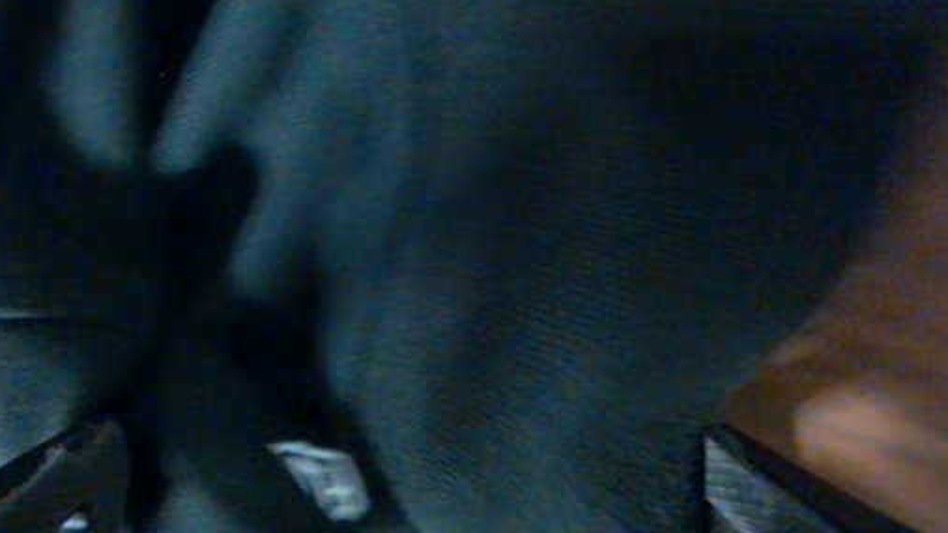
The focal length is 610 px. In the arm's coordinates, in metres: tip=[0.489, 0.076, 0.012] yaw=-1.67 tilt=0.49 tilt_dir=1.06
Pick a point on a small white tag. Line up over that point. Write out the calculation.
Small white tag: pixel (316, 474)
Going straight down, the gripper lands at: (406, 442)
Gap right in the picture ≈ -0.017 m
Gap up in the picture ≈ -0.011 m
Picture right, in the arm's axes = (cos(yaw), sin(yaw)) = (cos(-1.67), sin(-1.67)) = (-0.099, -0.995)
Picture up, in the arm's axes = (-sin(yaw), cos(yaw)) = (0.995, -0.099)
Move = gap right × picture right + gap up × picture up = -0.017 × (-0.099, -0.995) + (-0.011) × (0.995, -0.099) = (-0.009, 0.018) m
Goal = tip + move = (0.489, 0.076) + (-0.009, 0.018) = (0.480, 0.094) m
Length of the move = √((-0.009)² + 0.018²) = 0.02012 m
Lined up before the move (within 0.02 m)? 0.02012 ≥ 0.02, so no
